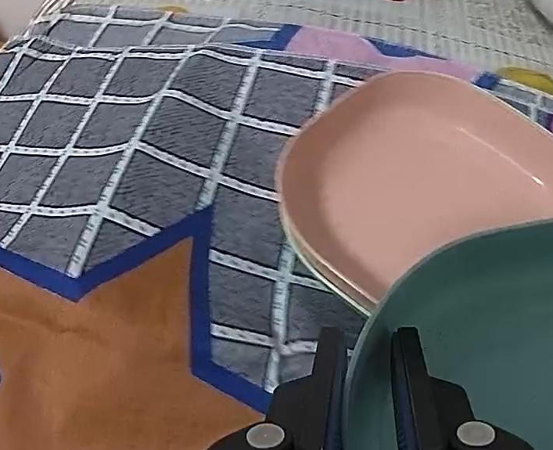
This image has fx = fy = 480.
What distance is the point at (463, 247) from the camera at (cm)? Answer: 11.9
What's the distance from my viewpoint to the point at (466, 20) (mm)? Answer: 316
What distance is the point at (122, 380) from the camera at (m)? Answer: 0.173
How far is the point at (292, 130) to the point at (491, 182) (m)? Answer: 0.107
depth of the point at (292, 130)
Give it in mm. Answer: 248
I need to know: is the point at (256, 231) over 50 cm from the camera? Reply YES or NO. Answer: NO
